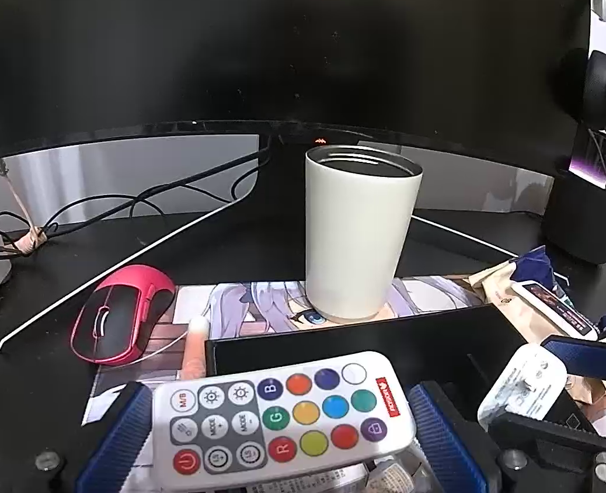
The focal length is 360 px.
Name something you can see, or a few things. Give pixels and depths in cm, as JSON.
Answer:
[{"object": "monitor", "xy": [284, 16], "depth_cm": 23.1}, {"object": "cream tumbler", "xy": [359, 231], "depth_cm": 23.8}, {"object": "white remote", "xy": [284, 415], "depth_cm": 10.5}, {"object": "black rectangular box", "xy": [342, 334], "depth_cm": 17.9}]

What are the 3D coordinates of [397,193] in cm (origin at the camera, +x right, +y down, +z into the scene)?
(6.1, -3.5, 22.5)

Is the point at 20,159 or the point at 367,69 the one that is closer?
the point at 367,69

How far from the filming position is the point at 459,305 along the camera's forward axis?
0.321 metres

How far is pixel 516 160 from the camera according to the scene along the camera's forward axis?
1.066ft

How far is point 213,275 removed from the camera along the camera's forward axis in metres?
0.340

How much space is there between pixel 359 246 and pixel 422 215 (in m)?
0.315

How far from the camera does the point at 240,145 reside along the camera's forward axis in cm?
47.3

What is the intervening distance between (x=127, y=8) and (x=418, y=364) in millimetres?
322

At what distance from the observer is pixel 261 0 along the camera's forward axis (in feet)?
0.726

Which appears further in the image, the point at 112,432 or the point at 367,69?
the point at 367,69

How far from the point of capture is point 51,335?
0.809 ft

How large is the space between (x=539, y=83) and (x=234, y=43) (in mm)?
298

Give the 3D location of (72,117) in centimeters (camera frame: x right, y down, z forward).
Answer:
(-18.1, -10.9, 23.0)

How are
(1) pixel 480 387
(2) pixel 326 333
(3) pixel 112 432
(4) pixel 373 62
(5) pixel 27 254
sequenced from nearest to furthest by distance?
1. (3) pixel 112 432
2. (2) pixel 326 333
3. (1) pixel 480 387
4. (4) pixel 373 62
5. (5) pixel 27 254

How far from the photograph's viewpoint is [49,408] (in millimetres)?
185

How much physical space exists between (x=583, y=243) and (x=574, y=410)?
0.412 meters

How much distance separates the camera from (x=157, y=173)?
0.473 metres
